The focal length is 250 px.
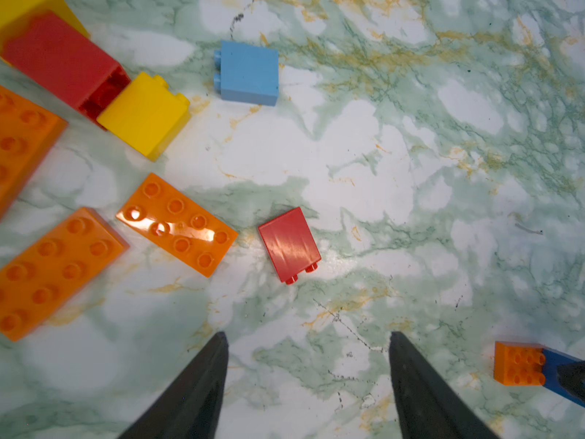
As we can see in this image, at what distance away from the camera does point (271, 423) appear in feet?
0.579

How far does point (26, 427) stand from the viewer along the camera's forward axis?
0.475 feet

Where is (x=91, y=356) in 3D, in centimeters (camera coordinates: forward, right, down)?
(15.3, -11.6, 7.4)

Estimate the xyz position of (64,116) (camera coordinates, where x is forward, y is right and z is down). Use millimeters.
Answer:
(151, -137, -58)

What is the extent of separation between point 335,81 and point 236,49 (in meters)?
0.081

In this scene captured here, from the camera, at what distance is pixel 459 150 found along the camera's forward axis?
227 mm

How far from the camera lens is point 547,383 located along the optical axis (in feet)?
0.739

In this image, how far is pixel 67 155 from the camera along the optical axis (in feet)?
0.497

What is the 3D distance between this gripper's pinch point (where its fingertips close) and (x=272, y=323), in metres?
0.086

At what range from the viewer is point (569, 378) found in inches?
7.46

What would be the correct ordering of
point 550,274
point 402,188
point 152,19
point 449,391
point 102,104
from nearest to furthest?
point 449,391 → point 102,104 → point 152,19 → point 402,188 → point 550,274

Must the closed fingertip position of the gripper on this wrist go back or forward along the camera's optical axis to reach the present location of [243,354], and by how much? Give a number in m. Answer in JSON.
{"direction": "forward", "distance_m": 0.075}

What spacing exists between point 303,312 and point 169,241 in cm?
10.3

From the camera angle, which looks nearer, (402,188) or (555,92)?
(402,188)

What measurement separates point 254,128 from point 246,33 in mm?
69

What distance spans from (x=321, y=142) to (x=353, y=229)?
2.75 inches

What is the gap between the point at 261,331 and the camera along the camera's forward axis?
17.7 cm

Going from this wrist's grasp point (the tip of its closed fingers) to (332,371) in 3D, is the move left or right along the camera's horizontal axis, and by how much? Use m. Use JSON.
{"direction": "right", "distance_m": 0.026}

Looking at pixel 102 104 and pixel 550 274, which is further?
pixel 550 274

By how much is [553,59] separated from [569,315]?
0.918 feet

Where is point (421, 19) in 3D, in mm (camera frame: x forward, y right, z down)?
(222, 125, -181)

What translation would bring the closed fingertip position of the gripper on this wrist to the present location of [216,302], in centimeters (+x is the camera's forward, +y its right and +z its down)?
(7.2, -5.5, 0.6)

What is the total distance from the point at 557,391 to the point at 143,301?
1.174 feet

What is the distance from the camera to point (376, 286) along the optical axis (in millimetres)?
200

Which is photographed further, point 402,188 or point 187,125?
point 402,188

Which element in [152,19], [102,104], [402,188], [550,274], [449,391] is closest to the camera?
[449,391]

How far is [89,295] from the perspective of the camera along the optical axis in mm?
153
